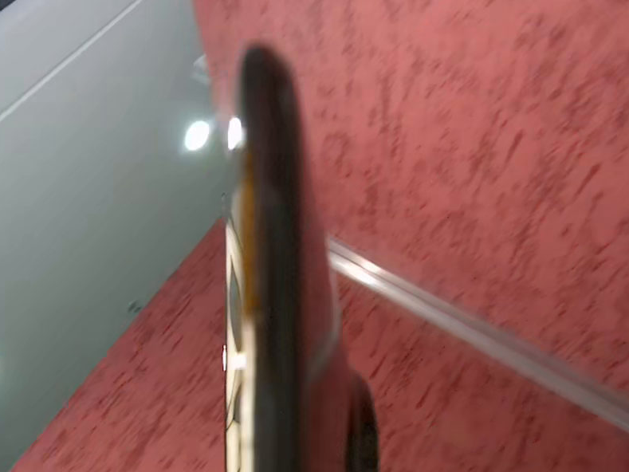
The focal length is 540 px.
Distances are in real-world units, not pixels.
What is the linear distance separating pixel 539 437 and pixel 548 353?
0.420 ft

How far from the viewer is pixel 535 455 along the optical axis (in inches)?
31.41

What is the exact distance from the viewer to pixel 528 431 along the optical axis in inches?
32.17

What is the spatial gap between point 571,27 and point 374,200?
0.388 metres

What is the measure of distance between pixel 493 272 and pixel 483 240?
64 mm

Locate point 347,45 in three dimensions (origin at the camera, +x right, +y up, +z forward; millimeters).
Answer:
(41, 207, 658)

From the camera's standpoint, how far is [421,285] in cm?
93.1

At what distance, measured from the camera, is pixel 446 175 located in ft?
2.345

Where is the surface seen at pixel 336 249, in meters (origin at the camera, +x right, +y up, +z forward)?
(0.042, -0.027, 0.982)

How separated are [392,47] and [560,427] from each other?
0.600 metres

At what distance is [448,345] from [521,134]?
41.0 cm

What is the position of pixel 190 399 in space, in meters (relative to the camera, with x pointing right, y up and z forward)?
(-0.202, -0.251, 0.861)

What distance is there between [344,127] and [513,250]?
0.934 feet

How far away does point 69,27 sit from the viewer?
1.956 m

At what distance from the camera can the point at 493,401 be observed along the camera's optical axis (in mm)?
847

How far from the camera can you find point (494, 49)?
1.828 feet

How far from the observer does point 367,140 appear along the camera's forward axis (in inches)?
29.74

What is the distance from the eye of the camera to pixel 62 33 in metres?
1.939
